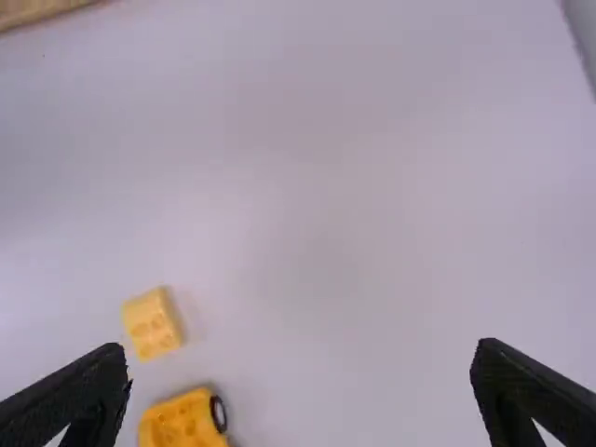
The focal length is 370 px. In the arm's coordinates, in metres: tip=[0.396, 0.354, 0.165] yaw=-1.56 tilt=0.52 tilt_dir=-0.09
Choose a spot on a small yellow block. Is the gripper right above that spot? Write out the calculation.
Small yellow block: pixel (152, 326)
Going straight down, the gripper lands at: (287, 286)
Gap right in the image ≈ -0.099 m
Gap up in the image ≈ -0.027 m
Image right, in the arm's axes = (cos(yaw), sin(yaw)) = (cos(-1.56), sin(-1.56)) = (0.011, -1.000)
Image up, in the arm's axes = (-sin(yaw), cos(yaw)) = (1.000, 0.011)
Move = gap right · image right + gap up · image up = -0.099 · (0.011, -1.000) + (-0.027) · (1.000, 0.011) = (-0.028, 0.099) m
Target = tip + move = (0.396, 0.354) + (-0.028, 0.099) = (0.368, 0.453) m
Distance to move = √((-0.028)² + 0.099²) = 0.103 m
Lined up (within 0.02 m)? 0.103 ≥ 0.02, so no
